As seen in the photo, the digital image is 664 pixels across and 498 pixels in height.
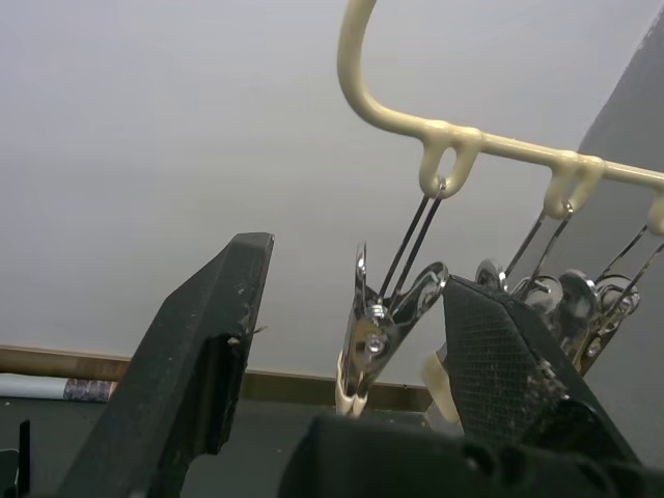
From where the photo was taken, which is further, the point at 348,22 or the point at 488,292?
the point at 348,22

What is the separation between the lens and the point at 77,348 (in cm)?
83.7

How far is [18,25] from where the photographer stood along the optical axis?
0.579m

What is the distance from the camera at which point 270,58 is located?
63.5 cm

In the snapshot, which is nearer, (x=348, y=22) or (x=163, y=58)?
(x=348, y=22)

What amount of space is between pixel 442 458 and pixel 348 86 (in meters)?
0.139

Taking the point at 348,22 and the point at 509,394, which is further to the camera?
the point at 348,22

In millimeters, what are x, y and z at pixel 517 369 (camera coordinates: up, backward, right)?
(-21, -72, 33)

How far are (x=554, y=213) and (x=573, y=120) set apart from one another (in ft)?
2.273

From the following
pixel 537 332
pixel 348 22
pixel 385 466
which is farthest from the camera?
pixel 348 22

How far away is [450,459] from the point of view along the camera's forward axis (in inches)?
2.20

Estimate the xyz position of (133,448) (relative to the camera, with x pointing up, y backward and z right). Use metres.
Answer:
(-0.034, -0.071, -0.034)

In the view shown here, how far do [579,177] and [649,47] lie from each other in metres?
0.710

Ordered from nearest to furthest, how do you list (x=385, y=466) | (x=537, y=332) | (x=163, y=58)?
(x=385, y=466), (x=537, y=332), (x=163, y=58)

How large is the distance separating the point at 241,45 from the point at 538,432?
674 mm

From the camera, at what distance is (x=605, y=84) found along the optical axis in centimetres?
73.5

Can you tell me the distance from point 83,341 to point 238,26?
2.211ft

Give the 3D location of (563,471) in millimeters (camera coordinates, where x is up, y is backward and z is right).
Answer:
(-30, -54, 31)

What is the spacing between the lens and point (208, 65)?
0.630 metres

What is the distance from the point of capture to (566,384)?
6.5 centimetres

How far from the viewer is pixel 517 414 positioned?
0.230 ft

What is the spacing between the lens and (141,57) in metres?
0.615
